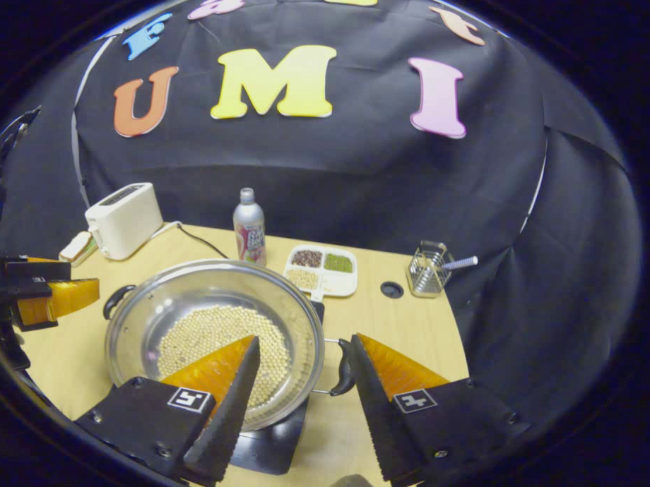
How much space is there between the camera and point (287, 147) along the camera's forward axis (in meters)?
0.58

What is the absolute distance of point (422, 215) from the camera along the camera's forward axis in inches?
25.81

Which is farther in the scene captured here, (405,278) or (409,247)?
(409,247)

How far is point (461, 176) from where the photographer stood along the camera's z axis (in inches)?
22.40

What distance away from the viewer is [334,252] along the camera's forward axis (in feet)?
1.88

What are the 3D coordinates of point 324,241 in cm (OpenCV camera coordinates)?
(-0.1, -0.6, 73.7)

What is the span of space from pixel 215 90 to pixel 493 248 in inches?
43.05

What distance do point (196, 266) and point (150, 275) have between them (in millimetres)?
267

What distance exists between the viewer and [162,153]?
0.57 meters

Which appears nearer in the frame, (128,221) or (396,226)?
(128,221)

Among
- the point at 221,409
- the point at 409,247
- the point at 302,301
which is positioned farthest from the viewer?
the point at 409,247

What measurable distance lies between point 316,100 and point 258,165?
271mm

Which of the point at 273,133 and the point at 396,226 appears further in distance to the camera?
the point at 396,226

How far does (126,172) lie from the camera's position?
23.43 inches

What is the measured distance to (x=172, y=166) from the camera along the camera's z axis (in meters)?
0.60

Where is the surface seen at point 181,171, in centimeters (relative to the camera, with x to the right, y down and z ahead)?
(-46.2, -27.7, 61.0)

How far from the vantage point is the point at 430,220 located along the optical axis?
661 millimetres

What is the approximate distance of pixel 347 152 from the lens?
0.57 meters

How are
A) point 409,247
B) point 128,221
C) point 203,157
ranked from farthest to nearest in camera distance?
point 409,247 → point 203,157 → point 128,221

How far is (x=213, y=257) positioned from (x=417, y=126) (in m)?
0.67

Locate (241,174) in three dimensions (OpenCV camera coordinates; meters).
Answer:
(-0.243, -0.235, 0.623)

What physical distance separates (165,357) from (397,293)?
452mm

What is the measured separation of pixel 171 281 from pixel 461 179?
2.470ft
